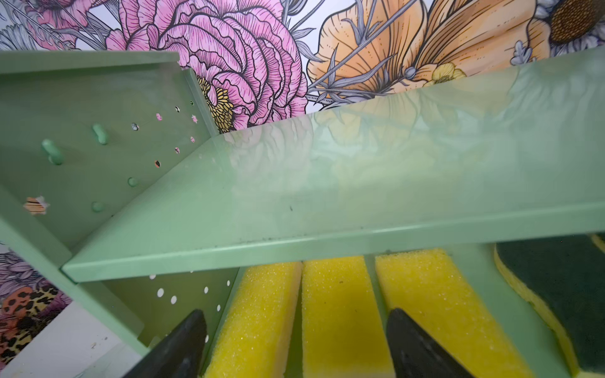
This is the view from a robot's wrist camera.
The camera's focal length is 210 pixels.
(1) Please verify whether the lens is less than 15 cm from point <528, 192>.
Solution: Yes.
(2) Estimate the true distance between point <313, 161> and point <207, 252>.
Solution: About 7.9 cm.
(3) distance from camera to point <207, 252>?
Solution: About 8.7 cm.
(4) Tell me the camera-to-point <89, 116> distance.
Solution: About 13.2 cm.
